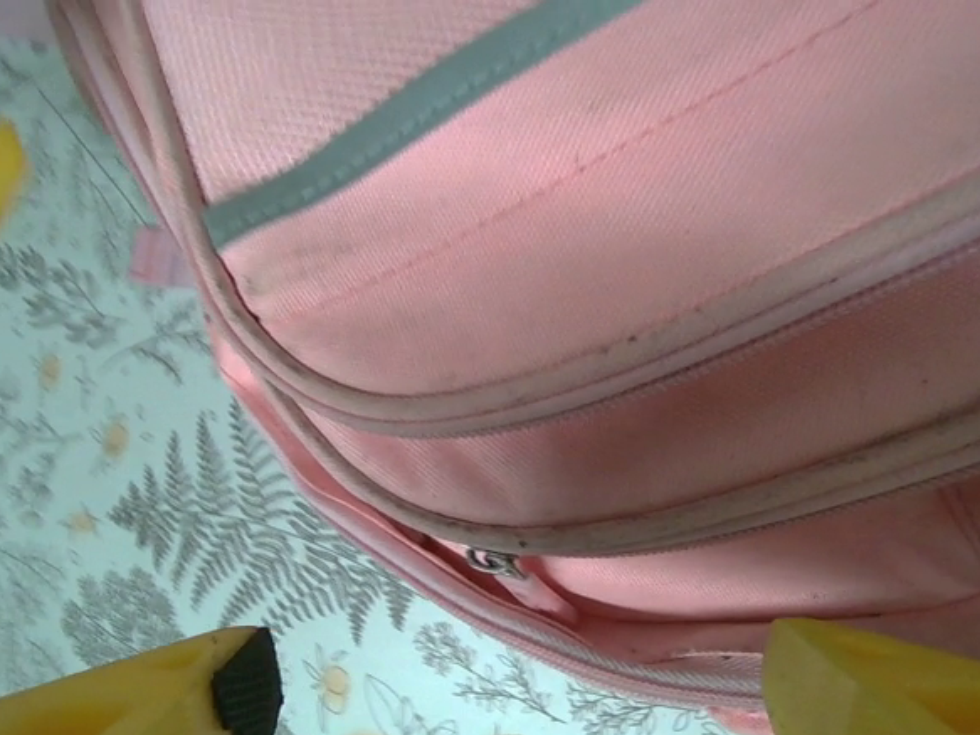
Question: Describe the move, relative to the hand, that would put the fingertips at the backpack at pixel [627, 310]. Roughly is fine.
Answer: 0.02 meters right / 0.04 meters up / 0.03 meters forward.

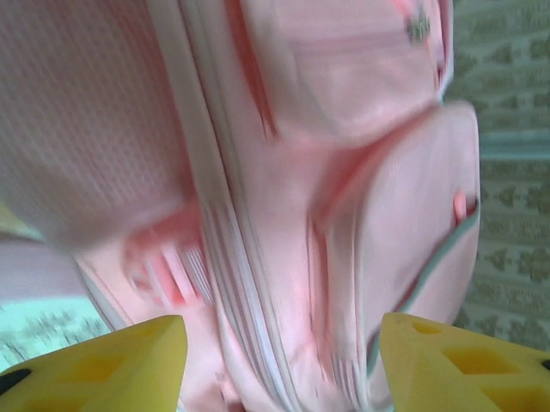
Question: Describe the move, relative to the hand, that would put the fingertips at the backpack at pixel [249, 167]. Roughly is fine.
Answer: 0.01 meters left / 0.04 meters up / 0.03 meters forward.

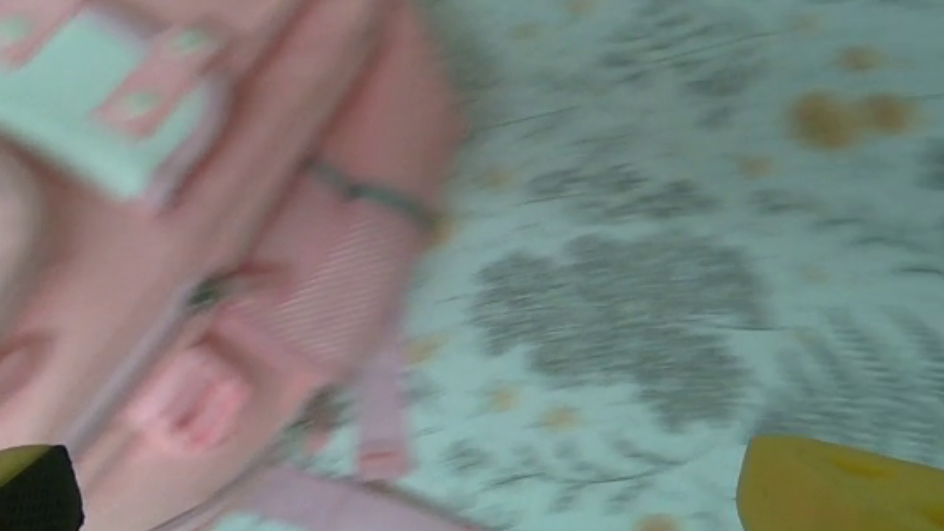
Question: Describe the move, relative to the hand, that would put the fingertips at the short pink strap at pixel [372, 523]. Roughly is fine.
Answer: 0.01 meters left / 0.19 meters down / 0.15 meters forward.

